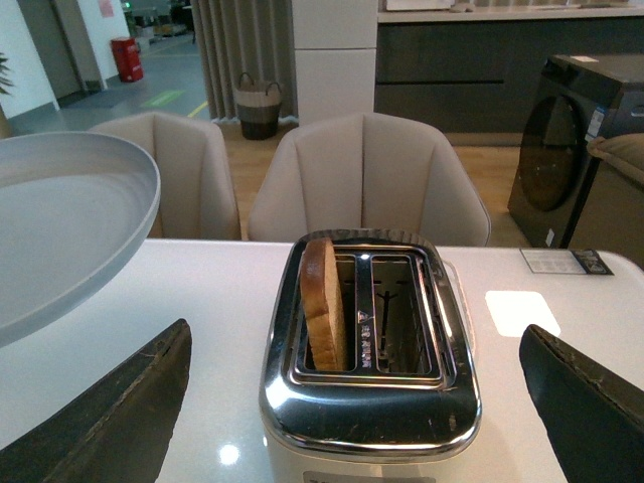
**on the wrist cam picture how far up or down is the chrome-topped toaster at column 367, row 404 from where the fingers aim
I need it in mm.**
Down 143 mm

**would 200 mm of forward travel leave the gripper short of the chrome-topped toaster at column 367, row 404**
No

**Is the gripper currently to the right of the chrome-topped toaster at column 367, row 404, so that it must move left?**
No

